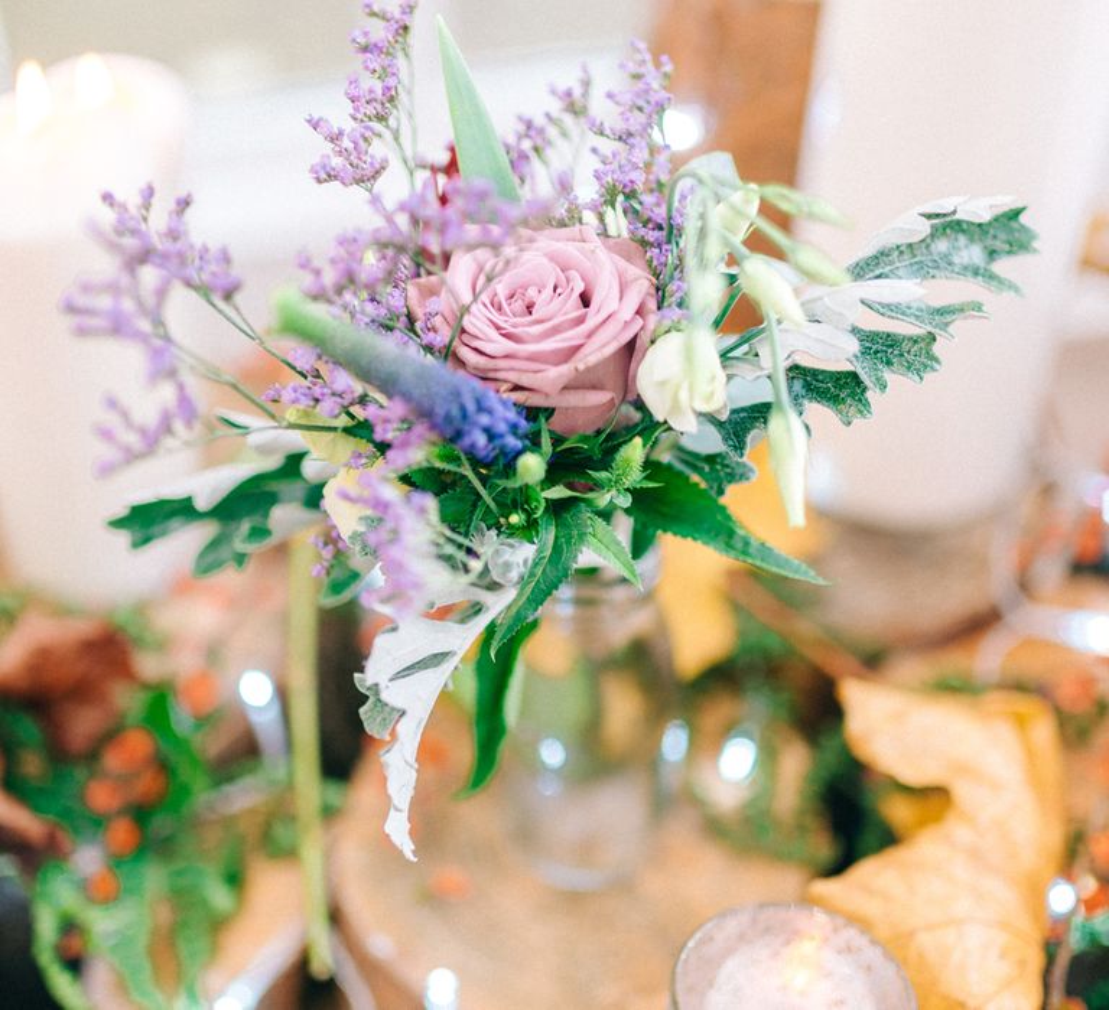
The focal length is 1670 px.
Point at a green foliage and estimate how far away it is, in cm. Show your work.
Position in the image: (225, 515)
Endpoints: (113, 528), (322, 491)
Size in the image = sqrt((322 - 113)^2 + (528 - 491)^2) = 212 px
True size: about 5.9 cm
Depth = focal length * true size / size in the image = 1670 * 5.9 / 212 = 46.5 cm
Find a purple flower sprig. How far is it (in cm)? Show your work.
Position in the image: (143, 315)
Endpoints: (140, 456), (152, 188)
Size in the image = sqrt((152 - 140)^2 + (456 - 188)^2) = 268 px
True size: about 5.7 cm
Depth = focal length * true size / size in the image = 1670 * 5.7 / 268 = 35.5 cm
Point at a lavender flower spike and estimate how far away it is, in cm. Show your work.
Position in the image: (413, 381)
Endpoints: (277, 300), (523, 448)
Size in the image = sqrt((523 - 277)^2 + (448 - 300)^2) = 287 px
True size: about 6.1 cm
Depth = focal length * true size / size in the image = 1670 * 6.1 / 287 = 35.5 cm
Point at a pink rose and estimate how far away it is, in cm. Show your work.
Position in the image: (550, 319)
Endpoints: (409, 284), (646, 345)
Size in the image = sqrt((646 - 409)^2 + (345 - 284)^2) = 245 px
True size: about 5.5 cm
Depth = focal length * true size / size in the image = 1670 * 5.5 / 245 = 37.5 cm
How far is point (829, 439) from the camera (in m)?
0.642
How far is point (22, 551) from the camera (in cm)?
60.3
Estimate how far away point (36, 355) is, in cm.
55.0
